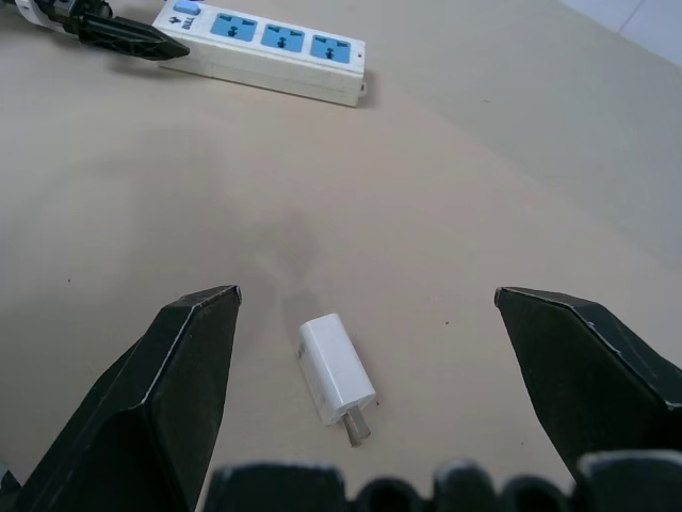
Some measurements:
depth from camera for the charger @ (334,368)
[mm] Maybe 210 mm.
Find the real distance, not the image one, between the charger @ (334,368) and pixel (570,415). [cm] 14.4 cm
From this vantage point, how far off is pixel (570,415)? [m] Around 0.075 m.
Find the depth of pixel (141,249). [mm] Pixel (141,249) sits about 262 mm away.
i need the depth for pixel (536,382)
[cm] I'd say 8.6 cm.
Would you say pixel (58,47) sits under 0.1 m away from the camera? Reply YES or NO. NO.
